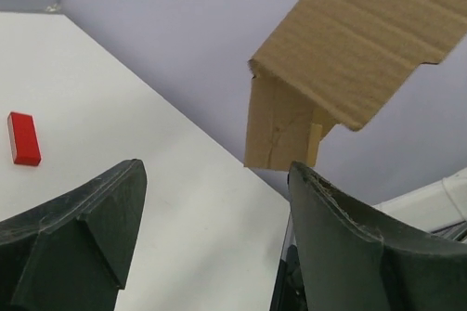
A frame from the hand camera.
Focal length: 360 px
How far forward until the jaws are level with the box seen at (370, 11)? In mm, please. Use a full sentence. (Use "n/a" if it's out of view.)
The approach-axis offset between the TCP and the box seen at (370, 11) is 18 mm.
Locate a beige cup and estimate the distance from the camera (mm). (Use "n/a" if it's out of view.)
n/a
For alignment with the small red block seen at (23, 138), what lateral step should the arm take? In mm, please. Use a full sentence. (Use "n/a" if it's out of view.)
For the fingers to line up with the small red block seen at (23, 138), the hand should shift 258 mm to the left.
